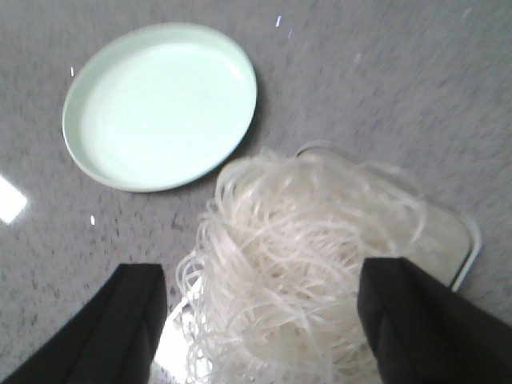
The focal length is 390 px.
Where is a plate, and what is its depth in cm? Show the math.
Pixel: (158, 107)
Edge pixels: (68, 149), (251, 65)
Span in the image = √((251 − 68)² + (149 − 65)²) = 201 px
Physical span ≈ 18.3 cm
Depth = focal length × physical span / span in the image = 390 × 18.3 / 201 = 35.5 cm
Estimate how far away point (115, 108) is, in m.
0.387
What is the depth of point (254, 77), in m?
0.361
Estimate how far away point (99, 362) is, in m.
0.068
